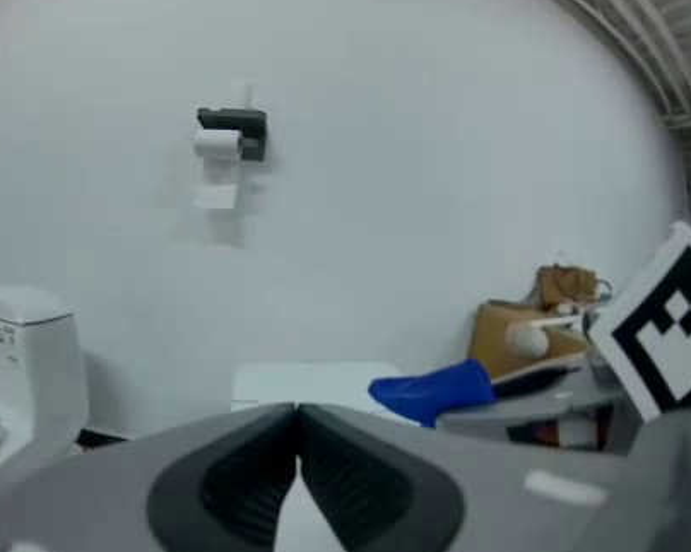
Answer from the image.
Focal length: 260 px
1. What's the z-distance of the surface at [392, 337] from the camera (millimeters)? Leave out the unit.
805
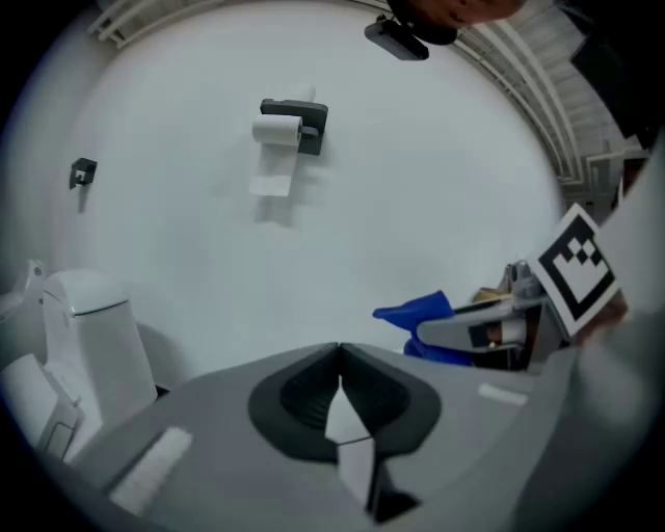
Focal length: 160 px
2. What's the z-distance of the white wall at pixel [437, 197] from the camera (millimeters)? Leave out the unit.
476
